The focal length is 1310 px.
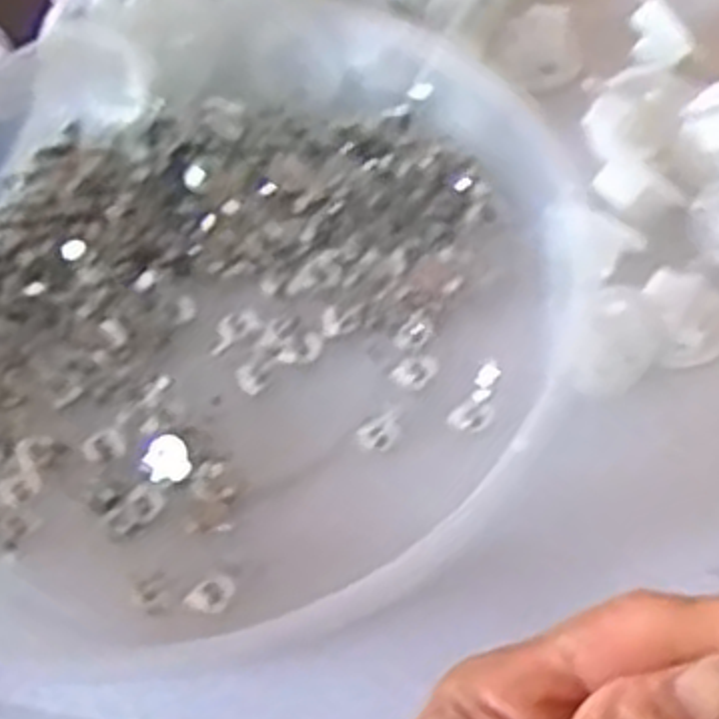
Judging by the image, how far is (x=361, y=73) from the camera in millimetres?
457

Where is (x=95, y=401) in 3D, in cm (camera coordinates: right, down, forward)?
(-7.8, 1.3, 40.6)

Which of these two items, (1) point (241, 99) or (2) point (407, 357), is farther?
(1) point (241, 99)

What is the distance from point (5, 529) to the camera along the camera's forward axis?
15.18 inches

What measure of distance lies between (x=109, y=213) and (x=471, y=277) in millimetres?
119

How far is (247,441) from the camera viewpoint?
393 millimetres

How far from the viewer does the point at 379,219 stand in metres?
0.428

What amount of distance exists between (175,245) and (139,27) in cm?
8.4

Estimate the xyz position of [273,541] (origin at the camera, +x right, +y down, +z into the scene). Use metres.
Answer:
(-0.024, 0.052, 0.376)

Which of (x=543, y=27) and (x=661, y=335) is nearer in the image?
(x=661, y=335)

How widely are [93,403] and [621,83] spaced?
0.640ft

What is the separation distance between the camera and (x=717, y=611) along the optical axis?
0.948ft

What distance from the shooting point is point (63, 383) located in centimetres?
41.2

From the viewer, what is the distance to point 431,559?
347mm

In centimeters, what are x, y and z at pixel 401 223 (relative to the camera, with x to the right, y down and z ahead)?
(1.4, -4.3, 42.9)

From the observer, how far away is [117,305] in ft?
1.399

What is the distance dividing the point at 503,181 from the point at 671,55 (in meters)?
0.073

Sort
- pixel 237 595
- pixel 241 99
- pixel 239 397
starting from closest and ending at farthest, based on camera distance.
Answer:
pixel 237 595
pixel 239 397
pixel 241 99

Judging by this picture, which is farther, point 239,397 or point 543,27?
point 543,27

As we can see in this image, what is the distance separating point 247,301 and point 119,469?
0.068 metres

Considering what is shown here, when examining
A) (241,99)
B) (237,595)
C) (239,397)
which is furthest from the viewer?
(241,99)

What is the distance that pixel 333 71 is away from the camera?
0.459 meters
